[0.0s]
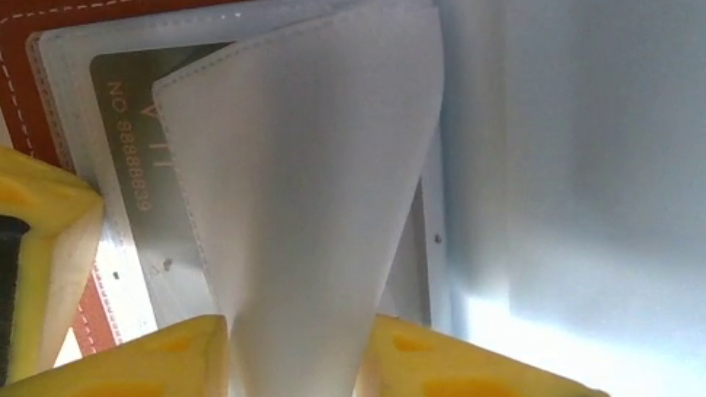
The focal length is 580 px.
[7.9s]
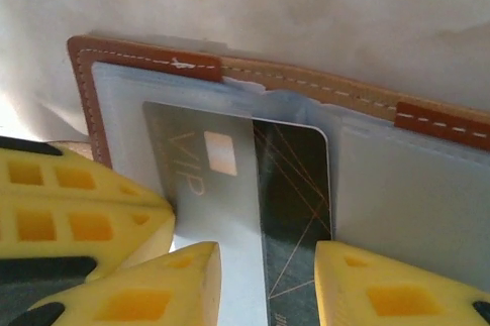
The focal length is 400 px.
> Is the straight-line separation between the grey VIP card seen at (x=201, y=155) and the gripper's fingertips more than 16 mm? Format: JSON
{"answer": true}
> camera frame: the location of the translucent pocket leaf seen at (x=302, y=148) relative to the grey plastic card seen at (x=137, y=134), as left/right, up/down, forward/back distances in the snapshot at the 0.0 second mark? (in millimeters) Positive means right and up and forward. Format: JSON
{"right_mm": 29, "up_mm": -2, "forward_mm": -10}
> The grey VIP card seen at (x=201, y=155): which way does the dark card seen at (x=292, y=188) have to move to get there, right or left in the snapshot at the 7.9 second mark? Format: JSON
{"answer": "left"}
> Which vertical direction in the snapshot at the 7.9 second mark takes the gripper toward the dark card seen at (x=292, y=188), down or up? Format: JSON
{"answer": "up"}
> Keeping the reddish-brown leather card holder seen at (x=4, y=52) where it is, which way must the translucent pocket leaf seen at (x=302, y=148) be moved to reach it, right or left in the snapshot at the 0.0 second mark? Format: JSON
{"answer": "left"}
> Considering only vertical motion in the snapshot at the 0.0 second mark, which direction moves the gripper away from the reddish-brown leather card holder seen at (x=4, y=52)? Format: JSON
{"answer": "down"}
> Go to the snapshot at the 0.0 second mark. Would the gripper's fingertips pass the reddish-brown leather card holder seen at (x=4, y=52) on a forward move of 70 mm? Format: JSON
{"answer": true}
